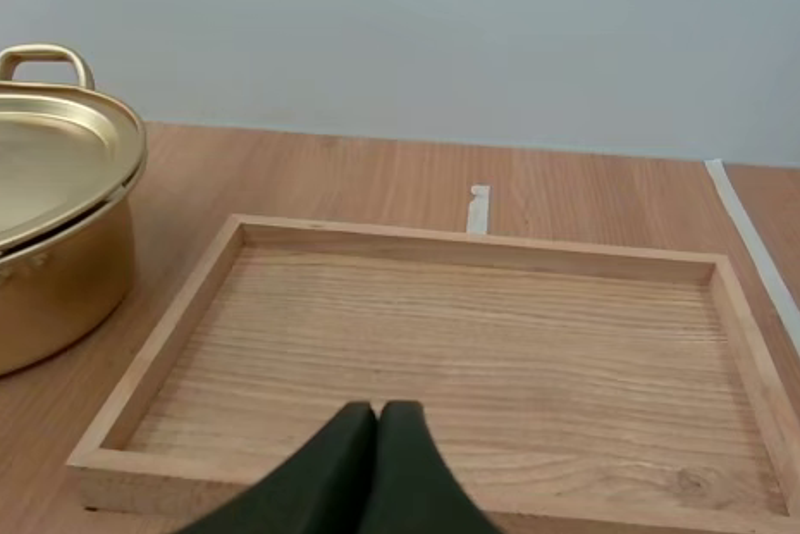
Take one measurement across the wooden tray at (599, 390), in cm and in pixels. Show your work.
True size: about 25.8 cm
Edge pixels: (134, 359), (797, 422)
Size in the image = sqrt((797 - 134)^2 + (422 - 359)^2) = 666 px
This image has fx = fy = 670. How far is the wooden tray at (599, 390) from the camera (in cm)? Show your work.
Distance = focal length * true size / size in the image = 670 * 25.8 / 666 = 26.0 cm
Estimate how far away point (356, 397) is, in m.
0.272
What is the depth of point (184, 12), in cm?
43.8
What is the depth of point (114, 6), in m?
0.439
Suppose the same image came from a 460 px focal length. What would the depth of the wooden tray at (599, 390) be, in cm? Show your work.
Distance = focal length * true size / size in the image = 460 * 25.8 / 666 = 17.8 cm
